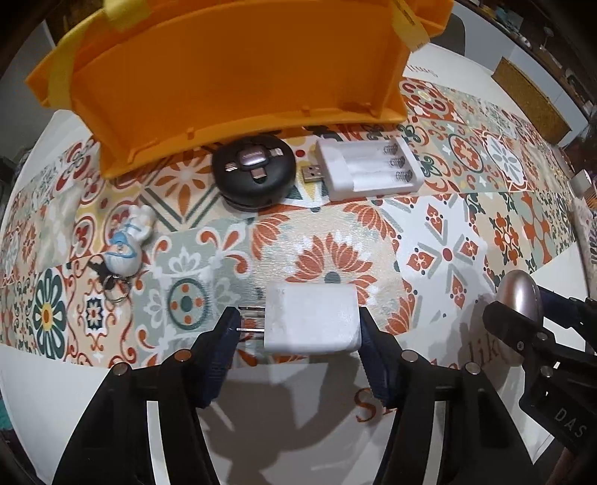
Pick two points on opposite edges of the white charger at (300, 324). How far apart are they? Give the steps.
Real size ≈ 3.4 cm
Edge pixels: (300, 282), (300, 355)
Apparent size = 355 − 282 = 73 px
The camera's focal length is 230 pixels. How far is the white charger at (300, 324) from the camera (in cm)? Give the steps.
Depth = focal length × real size / apparent size = 230 × 3.4 / 73 = 10.7 cm
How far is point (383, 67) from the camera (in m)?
0.119
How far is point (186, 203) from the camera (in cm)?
15.1
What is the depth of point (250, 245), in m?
0.142
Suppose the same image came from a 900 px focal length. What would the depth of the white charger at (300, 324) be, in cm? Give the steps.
Depth = focal length × real size / apparent size = 900 × 3.4 / 73 = 41.9 cm
